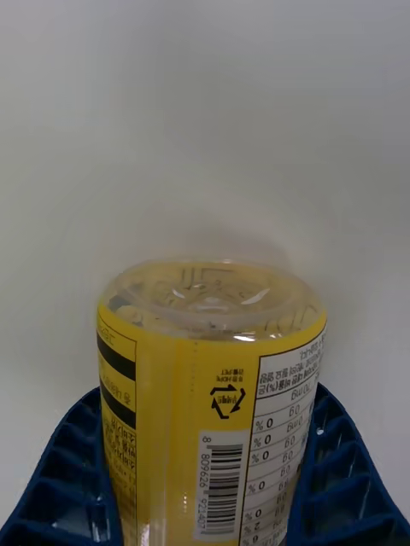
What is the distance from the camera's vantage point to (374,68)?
100mm

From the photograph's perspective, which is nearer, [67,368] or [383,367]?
[383,367]

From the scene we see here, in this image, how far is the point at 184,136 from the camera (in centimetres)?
11.7

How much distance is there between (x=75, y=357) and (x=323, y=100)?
142mm

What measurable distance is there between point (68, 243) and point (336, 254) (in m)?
0.104

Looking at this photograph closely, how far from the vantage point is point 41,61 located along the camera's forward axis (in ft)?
0.390

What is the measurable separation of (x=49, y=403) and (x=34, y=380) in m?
0.014

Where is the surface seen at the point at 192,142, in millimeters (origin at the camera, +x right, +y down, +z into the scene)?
(-3, -46, 116)

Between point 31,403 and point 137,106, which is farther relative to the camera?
point 31,403

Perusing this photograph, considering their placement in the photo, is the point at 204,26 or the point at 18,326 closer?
the point at 204,26

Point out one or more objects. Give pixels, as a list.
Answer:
- yellow bottle (209, 401)

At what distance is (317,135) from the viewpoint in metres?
0.108

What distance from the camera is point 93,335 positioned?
0.148m

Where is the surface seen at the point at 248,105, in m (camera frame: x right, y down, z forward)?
(0.016, -0.056, 0.110)

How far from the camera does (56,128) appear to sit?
12.5 cm

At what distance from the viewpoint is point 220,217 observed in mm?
122

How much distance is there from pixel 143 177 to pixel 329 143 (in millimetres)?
65

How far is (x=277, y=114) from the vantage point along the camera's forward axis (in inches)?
4.28
